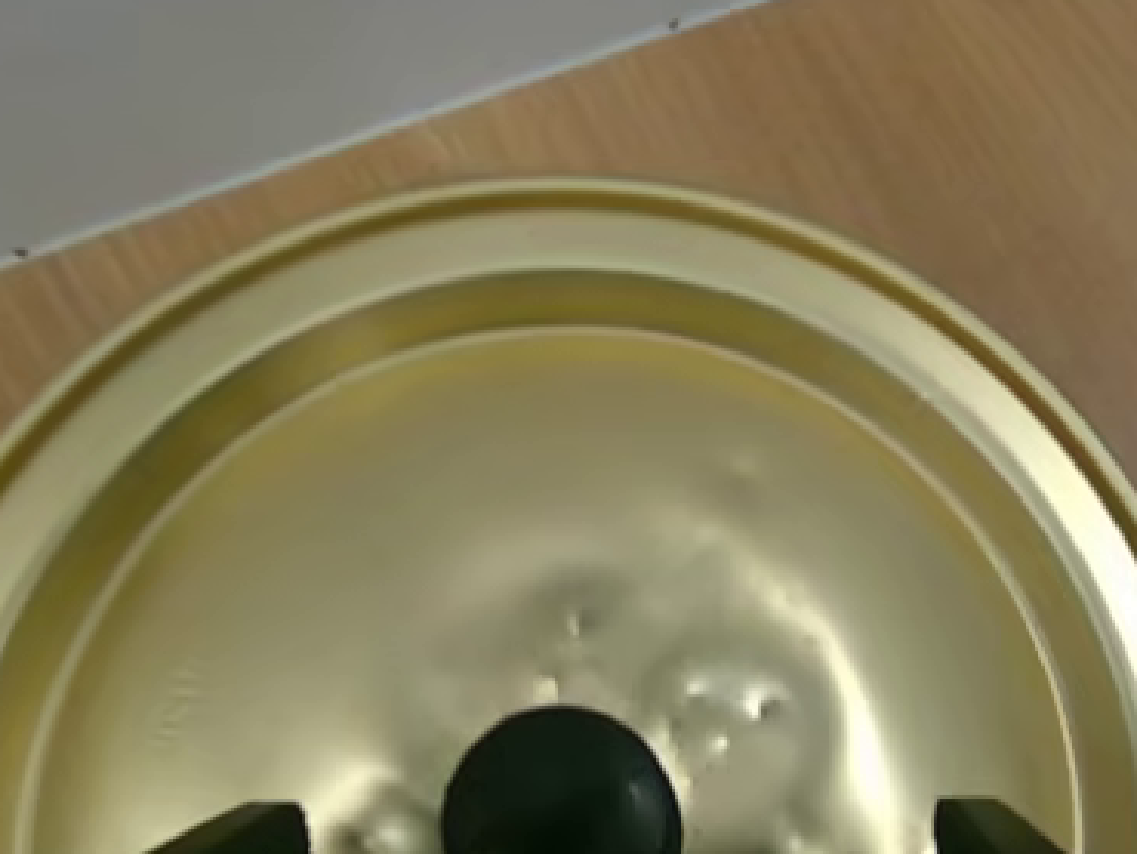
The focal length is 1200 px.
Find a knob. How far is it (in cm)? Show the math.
Pixel: (562, 821)
Edge pixels: (442, 829), (679, 829)
Apparent size = 679 - 442 = 237 px
Actual size ≈ 2.5 cm
Depth = focal length * actual size / apparent size = 1200 * 2.5 / 237 = 12.7 cm
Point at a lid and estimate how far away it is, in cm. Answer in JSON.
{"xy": [639, 457], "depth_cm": 16.2}
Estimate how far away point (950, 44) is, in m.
0.267
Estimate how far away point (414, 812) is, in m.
0.144
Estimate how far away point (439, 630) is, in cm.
15.2
